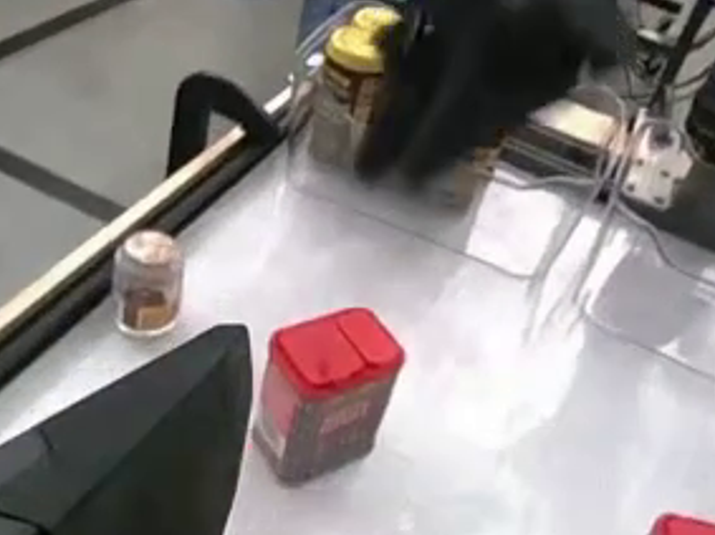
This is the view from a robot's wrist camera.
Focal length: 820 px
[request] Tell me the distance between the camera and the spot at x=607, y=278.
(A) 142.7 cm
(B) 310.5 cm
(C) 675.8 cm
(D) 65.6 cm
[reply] D
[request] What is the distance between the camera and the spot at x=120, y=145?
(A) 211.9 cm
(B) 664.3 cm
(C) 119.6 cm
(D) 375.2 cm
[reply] A
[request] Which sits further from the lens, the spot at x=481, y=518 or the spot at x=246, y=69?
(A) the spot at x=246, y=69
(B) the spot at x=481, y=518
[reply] A
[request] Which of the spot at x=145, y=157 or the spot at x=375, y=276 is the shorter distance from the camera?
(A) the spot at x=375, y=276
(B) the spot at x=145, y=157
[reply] A
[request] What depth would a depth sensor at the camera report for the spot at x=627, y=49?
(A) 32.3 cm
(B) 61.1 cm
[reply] A
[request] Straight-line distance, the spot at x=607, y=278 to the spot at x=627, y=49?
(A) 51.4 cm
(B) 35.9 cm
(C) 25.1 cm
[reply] B
